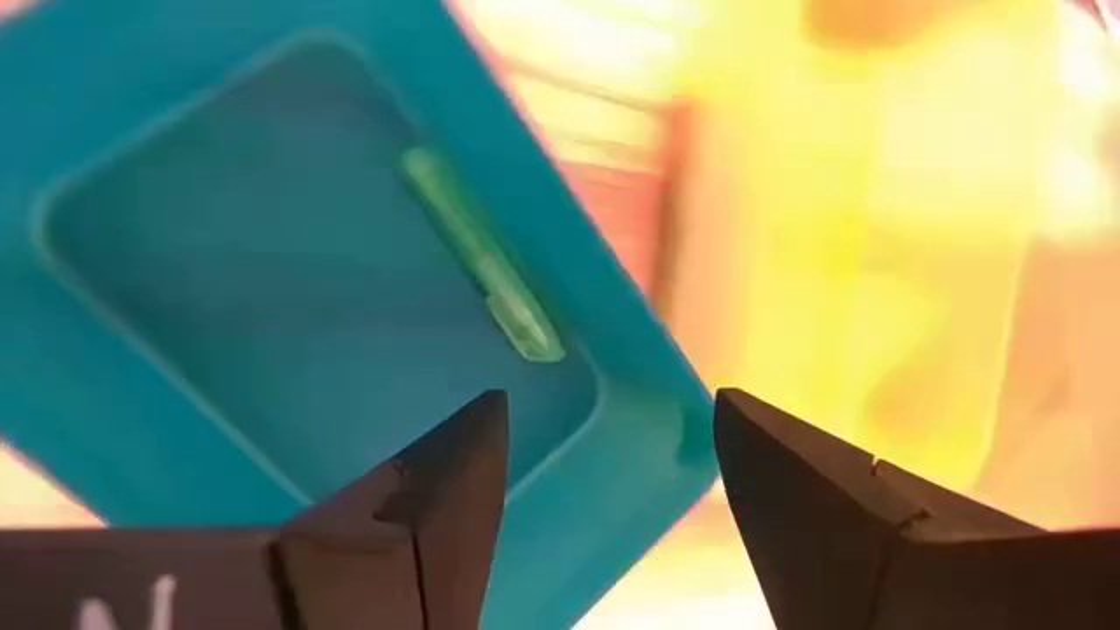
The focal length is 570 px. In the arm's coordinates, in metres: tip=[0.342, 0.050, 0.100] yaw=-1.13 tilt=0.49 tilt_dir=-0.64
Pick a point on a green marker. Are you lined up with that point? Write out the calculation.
Green marker: at (511, 303)
Where the gripper would land: (466, 341)
Offset right in the image ≈ 0.014 m
Offset up in the image ≈ 0.014 m
Image right, in the arm's axes = (cos(yaw), sin(yaw)) = (cos(-1.13), sin(-1.13)) = (0.427, -0.904)
Image up, in the arm's axes = (-sin(yaw), cos(yaw)) = (0.904, 0.427)
Move = offset right · image right + offset up · image up = 0.014 · (0.427, -0.904) + 0.014 · (0.904, 0.427) = (0.019, -0.007) m
New position = tip + move = (0.342, 0.050) + (0.019, -0.007) = (0.361, 0.043) m
Distance to move = √(0.019² + (-0.007)²) = 0.02025 m
Lined up (within 0.02 m)? 0.02025 ≥ 0.02, so no
